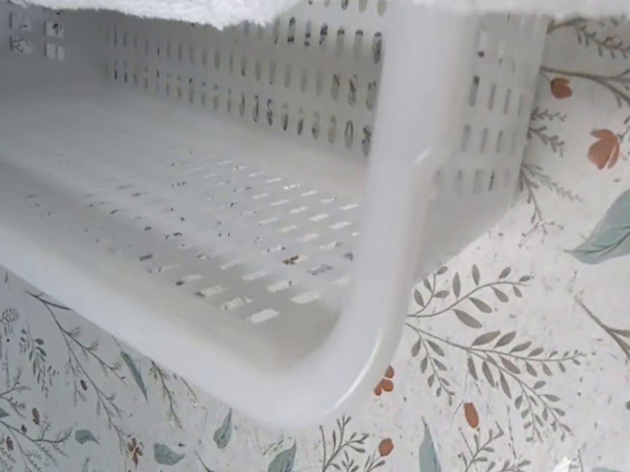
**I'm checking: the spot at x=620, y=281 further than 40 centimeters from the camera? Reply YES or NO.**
NO.

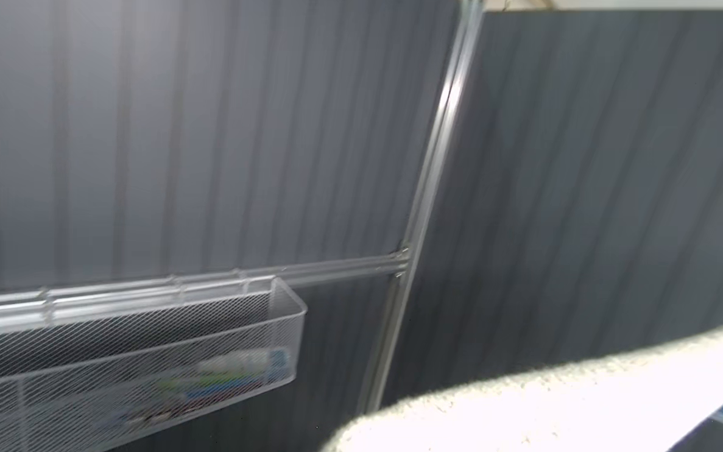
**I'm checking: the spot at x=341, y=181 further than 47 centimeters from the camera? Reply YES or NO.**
YES.

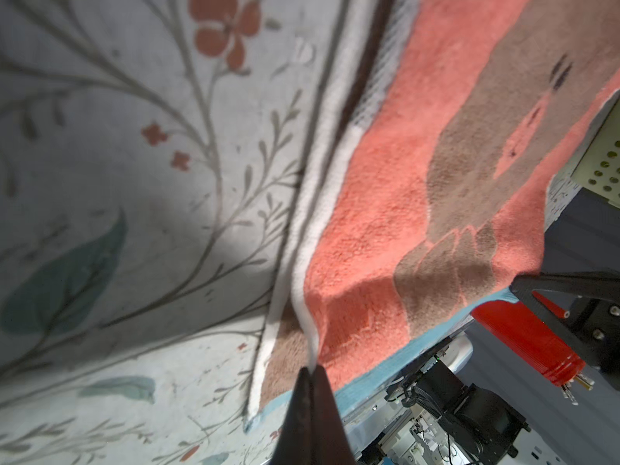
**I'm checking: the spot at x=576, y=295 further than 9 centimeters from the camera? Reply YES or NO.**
YES.

